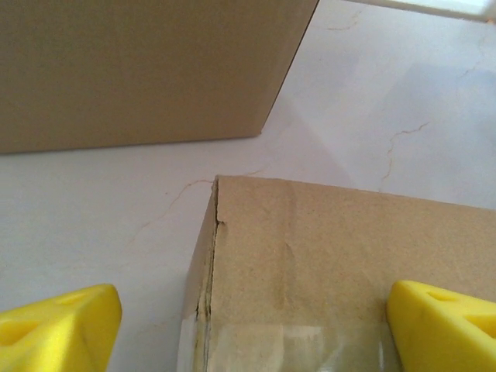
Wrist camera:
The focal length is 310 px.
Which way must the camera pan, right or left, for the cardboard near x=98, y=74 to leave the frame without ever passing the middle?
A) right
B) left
A)

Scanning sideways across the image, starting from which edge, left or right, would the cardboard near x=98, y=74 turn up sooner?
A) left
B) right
A)

